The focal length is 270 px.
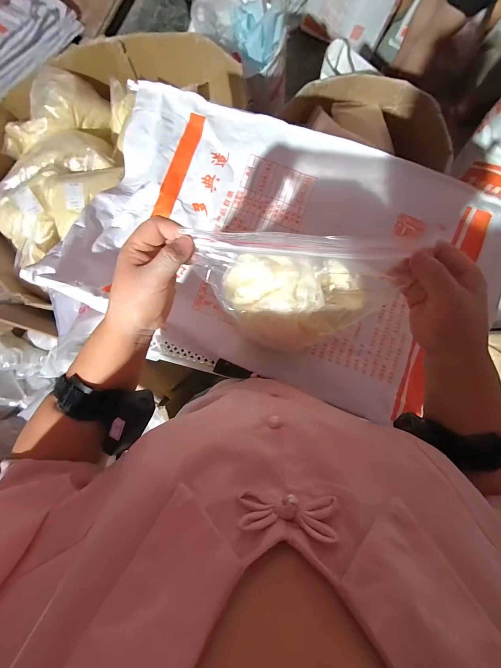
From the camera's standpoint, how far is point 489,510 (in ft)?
0.630

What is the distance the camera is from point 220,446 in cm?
20.8

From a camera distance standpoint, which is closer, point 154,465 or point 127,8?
point 154,465

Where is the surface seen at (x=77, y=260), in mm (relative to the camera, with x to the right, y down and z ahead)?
(-281, -120, 436)

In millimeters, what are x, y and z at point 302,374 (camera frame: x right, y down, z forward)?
(96, 74, 494)

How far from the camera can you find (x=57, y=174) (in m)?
0.708

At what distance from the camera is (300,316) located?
11.46 inches

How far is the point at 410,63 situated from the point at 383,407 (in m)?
1.638

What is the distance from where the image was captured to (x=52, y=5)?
1.261 meters

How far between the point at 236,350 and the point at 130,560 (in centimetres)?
33.9

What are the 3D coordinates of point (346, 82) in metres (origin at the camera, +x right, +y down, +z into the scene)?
(0.270, -0.709, 0.758)

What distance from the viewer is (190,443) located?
20.8cm

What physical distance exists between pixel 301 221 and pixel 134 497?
1.595ft

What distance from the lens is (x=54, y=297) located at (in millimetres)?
657

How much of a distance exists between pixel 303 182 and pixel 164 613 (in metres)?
0.570

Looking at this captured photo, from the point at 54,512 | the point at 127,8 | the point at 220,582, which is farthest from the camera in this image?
the point at 127,8

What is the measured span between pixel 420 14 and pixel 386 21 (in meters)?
0.242

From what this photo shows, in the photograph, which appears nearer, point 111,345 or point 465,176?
point 111,345

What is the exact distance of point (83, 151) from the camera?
0.717 meters

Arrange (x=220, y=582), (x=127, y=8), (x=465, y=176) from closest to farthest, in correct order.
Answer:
(x=220, y=582), (x=465, y=176), (x=127, y=8)

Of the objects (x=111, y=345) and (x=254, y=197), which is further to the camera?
(x=254, y=197)

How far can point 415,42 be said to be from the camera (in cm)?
118.7
